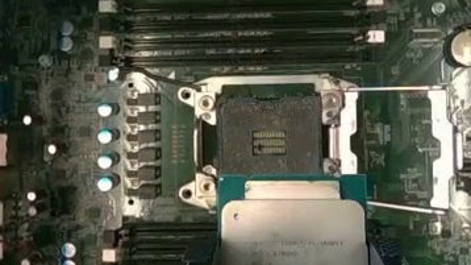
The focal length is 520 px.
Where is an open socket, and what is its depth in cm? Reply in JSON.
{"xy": [267, 137], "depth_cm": 29.4}
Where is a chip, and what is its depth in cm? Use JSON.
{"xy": [290, 256], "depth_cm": 15.3}
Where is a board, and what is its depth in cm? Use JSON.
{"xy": [436, 264], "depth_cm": 29.0}
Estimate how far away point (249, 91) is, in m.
0.30
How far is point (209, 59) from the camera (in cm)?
30.0
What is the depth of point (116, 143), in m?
0.30
